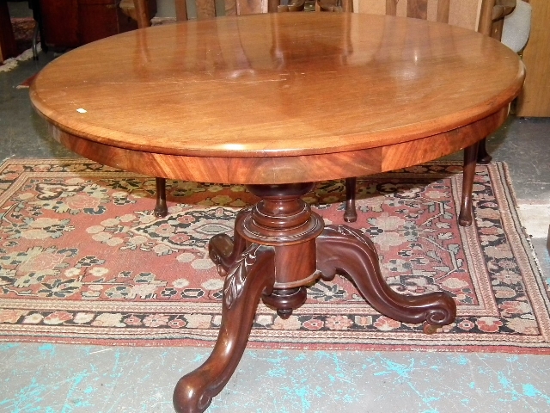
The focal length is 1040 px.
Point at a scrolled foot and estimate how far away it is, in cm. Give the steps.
Location: (371, 279)
Endpoints: (318, 237), (447, 323)
Size in the image = √((447 − 318)² + (323 − 237)²) = 155 px
True size ≈ 44.2 cm
Depth = focal length × true size / size in the image = 1040 × 44.2 / 155 = 296.6 cm
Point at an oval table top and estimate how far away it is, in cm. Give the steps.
Location: (278, 95)
Endpoints: (33, 102), (522, 82)
Size in the image = √((522 − 33)² + (102 − 82)²) = 489 px
True size ≈ 113.7 cm
Depth = focal length × true size / size in the image = 1040 × 113.7 / 489 = 241.8 cm
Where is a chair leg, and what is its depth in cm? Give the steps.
Location: (467, 185)
Endpoints: (464, 225), (472, 144)
Size in the image = √((472 − 464)² + (225 − 144)²) = 81 px
True size ≈ 27.9 cm
Depth = focal length × true size / size in the image = 1040 × 27.9 / 81 = 358.2 cm
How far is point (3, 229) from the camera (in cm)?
375.4
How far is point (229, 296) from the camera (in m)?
2.777
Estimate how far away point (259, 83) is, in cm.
251.3
